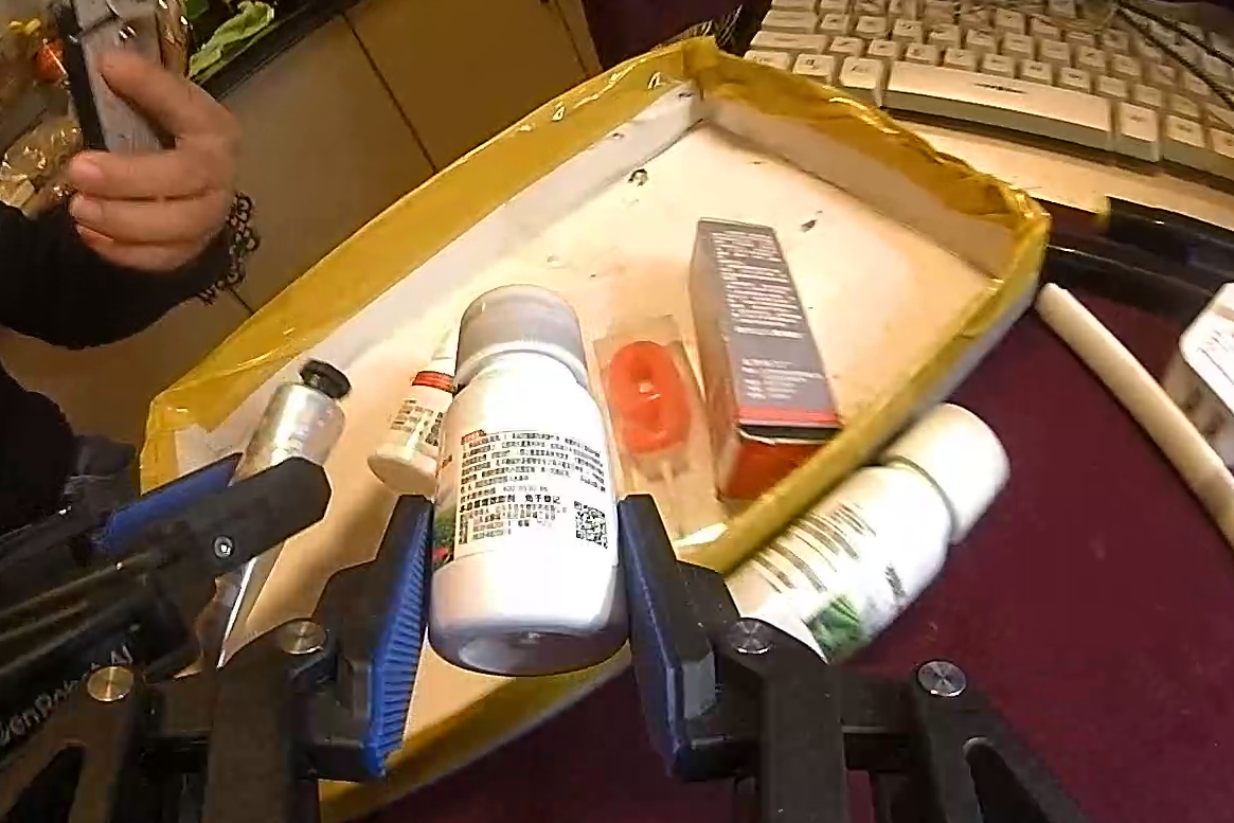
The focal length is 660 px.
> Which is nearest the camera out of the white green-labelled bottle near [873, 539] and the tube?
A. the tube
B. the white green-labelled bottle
B. the white green-labelled bottle
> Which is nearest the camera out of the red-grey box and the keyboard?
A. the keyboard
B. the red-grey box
B. the red-grey box
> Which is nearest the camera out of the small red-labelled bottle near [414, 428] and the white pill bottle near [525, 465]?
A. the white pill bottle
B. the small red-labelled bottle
A. the white pill bottle
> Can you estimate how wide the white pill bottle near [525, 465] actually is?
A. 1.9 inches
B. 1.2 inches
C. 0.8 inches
B. 1.2 inches
